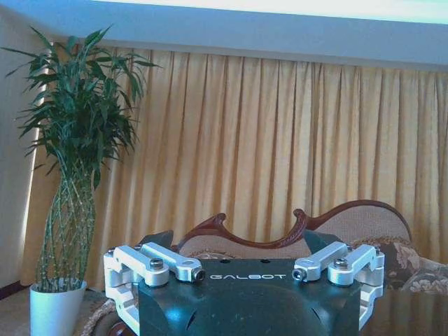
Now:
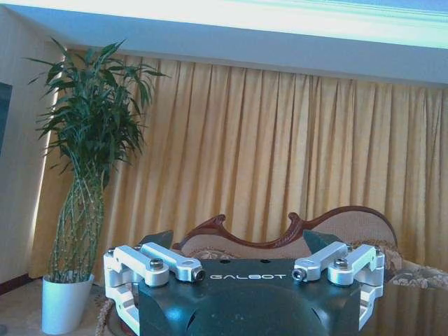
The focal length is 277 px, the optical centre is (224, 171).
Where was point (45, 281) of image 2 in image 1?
[32, 291]
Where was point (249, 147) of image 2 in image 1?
[249, 140]
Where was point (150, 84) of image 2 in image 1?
[140, 76]
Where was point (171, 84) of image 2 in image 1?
[165, 76]
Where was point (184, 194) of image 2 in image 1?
[182, 192]
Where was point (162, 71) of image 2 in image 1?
[155, 61]
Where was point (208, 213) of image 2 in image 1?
[207, 213]
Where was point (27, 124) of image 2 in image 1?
[12, 122]
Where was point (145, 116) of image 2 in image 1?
[137, 110]
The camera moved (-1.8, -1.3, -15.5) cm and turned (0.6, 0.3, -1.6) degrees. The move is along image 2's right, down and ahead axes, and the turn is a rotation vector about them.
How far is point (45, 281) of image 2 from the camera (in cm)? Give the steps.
Match in image 1: (32, 291)
Lens distortion: small
Without the rotation = (32, 291) rotated by (-0.6, -0.3, 1.6) degrees = (26, 289)
Parallax in x = 26 - 45 = -19 px
Pixels from centre = 26 - 224 = -198 px
Depth = (focal length * move right - pixels from centre * move ahead) / parallax = (277 * (-1.8) - (-198) * (-15.5)) / (-19) = (-498.6 - 3069) / (-19) = -3567.6 / (-19) = 187.8 cm
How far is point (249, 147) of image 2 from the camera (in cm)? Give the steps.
Match in image 1: (249, 140)
Lens distortion: small
Without the rotation = (249, 140) rotated by (-0.6, -0.3, 1.6) degrees = (248, 144)
Parallax in y = 144 - 147 = -3 px, too small to triangulate
Depth by eye ≈ 272.3 cm
